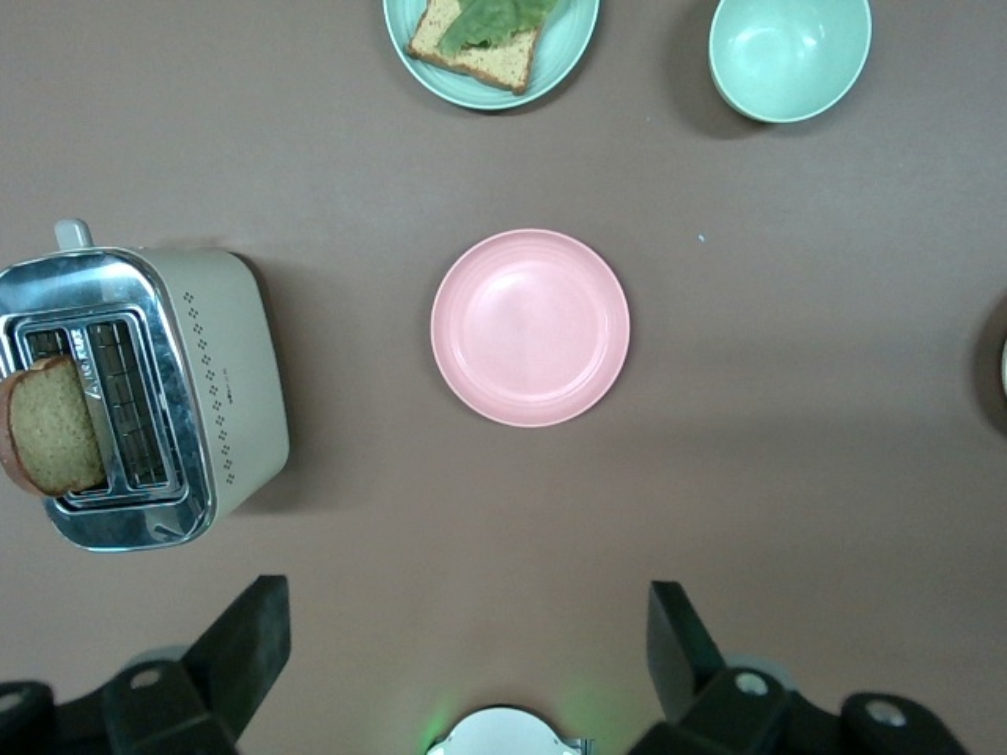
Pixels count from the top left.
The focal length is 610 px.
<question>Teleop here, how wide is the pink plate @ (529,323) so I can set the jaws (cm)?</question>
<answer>About 19.8 centimetres</answer>
